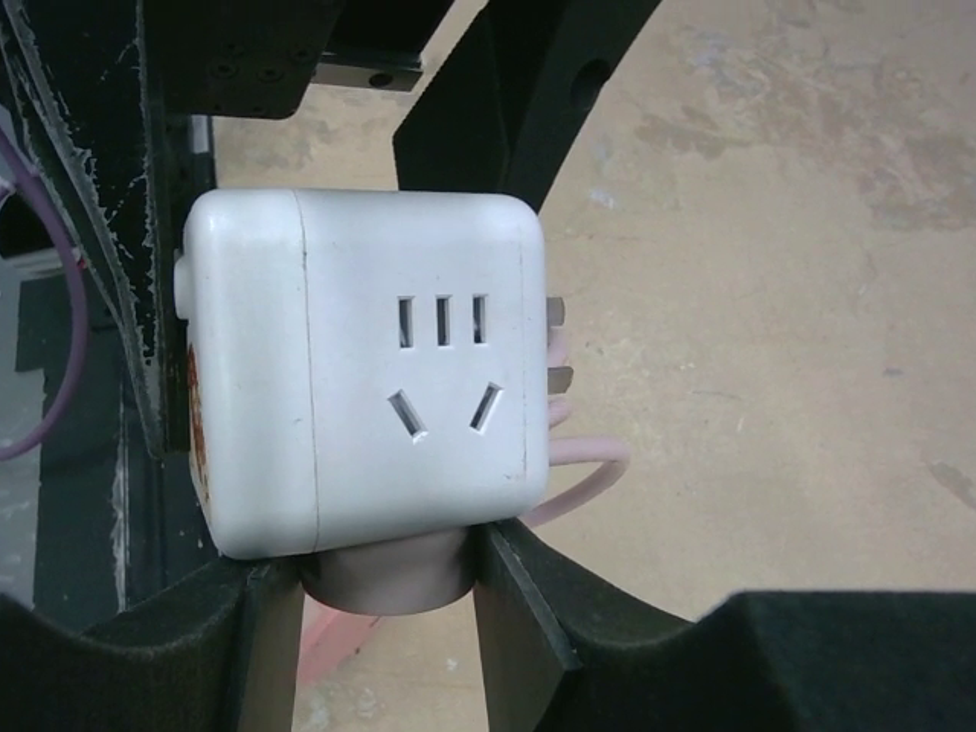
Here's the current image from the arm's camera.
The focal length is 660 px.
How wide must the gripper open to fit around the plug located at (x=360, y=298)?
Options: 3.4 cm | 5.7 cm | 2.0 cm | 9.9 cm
5.7 cm

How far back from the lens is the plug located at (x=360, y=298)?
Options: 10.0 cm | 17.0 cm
10.0 cm

